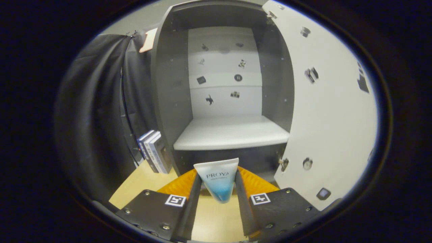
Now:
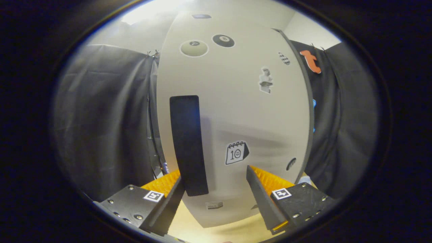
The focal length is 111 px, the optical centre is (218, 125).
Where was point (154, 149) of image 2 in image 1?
[129, 128]
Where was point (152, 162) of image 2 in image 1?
[129, 142]
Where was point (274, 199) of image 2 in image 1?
on the gripper
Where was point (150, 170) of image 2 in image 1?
[127, 152]
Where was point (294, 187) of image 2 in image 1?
on the gripper
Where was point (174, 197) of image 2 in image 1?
on the gripper
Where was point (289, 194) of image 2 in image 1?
on the gripper
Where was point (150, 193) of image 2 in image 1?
on the gripper
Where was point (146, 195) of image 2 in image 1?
on the gripper
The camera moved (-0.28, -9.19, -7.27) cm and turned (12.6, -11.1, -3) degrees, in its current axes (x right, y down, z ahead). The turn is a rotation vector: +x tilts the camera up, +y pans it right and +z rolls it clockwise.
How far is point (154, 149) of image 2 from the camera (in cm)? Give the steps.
Match in image 1: (129, 128)
Lens distortion: too large to triangulate
Estimated depth ≈ 80.6 cm
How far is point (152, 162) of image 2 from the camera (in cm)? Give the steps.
Match in image 1: (129, 142)
Lens distortion: too large to triangulate
Estimated depth ≈ 78.1 cm
